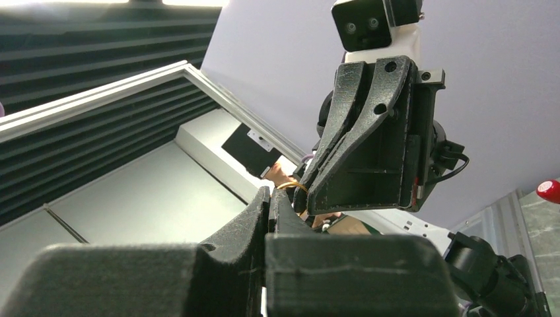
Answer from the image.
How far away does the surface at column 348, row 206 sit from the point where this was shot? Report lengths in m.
0.17
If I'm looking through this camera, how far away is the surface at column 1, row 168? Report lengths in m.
2.51
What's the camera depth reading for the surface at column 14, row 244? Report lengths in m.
2.82
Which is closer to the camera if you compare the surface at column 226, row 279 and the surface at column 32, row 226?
surface at column 226, row 279
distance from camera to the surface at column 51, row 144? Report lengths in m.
2.74
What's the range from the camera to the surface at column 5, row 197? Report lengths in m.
2.72
